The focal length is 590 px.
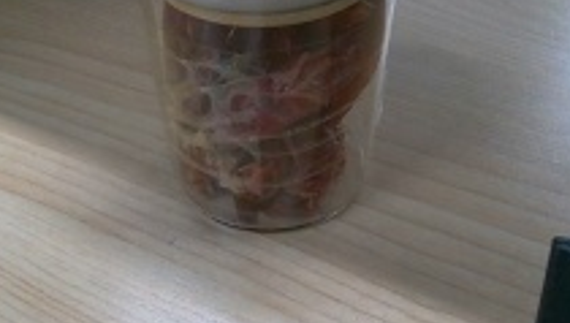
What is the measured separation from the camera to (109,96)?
216mm

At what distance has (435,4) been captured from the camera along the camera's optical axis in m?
0.26

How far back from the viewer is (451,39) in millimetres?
237

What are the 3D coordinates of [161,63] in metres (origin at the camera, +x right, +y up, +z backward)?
(-0.030, 0.023, -0.143)

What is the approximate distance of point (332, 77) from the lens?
0.14m

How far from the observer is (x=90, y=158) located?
0.629ft

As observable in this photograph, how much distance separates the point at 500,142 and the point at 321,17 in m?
0.09

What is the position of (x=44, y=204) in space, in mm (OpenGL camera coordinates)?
(-76, -13, -177)

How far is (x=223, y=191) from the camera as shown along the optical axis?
0.16 metres

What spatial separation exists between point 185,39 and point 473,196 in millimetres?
98

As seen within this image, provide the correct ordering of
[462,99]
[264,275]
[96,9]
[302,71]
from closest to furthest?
[302,71], [264,275], [462,99], [96,9]

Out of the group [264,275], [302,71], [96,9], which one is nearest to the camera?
[302,71]

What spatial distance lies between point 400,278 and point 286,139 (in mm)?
48

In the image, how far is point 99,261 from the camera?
161 millimetres

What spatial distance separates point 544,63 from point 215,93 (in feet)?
0.46

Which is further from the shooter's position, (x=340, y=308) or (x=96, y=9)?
(x=96, y=9)

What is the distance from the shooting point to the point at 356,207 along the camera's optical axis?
0.18m

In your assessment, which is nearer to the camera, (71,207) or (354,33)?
(354,33)

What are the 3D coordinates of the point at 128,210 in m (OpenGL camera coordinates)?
(-0.048, -0.015, -0.176)

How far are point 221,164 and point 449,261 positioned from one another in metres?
0.07

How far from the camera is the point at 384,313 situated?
15.1 centimetres

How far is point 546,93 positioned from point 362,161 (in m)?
0.08
